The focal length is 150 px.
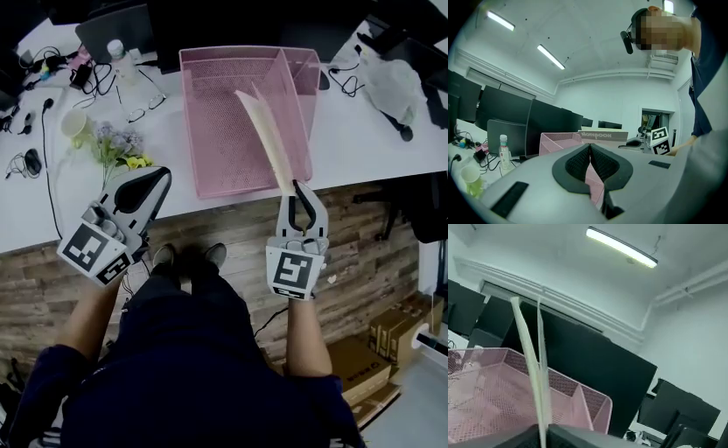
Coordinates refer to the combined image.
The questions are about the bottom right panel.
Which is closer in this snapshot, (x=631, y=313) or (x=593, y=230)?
(x=593, y=230)

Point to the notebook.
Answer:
[531,367]

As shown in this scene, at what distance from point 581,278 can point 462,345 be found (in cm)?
292.3

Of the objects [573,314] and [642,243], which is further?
[573,314]

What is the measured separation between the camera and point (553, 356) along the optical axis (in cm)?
47.2

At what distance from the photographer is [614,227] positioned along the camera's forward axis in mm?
2482

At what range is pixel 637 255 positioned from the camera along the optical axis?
2.288 m

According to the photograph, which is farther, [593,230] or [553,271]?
[553,271]

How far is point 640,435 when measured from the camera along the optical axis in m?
0.811

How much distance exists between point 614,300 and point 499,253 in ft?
10.013

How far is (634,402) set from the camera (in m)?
0.513

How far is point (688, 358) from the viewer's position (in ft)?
7.659

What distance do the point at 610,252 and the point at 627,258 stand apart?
68.8 cm

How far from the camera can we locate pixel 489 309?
0.894 meters

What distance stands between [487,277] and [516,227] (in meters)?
1.480

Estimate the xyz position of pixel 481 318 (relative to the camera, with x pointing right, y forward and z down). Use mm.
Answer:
(-735, 888, -133)

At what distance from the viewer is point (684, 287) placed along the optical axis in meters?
2.540

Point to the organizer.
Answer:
[459, 401]

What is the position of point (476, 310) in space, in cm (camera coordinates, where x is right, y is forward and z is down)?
(-76.9, 87.1, -19.3)
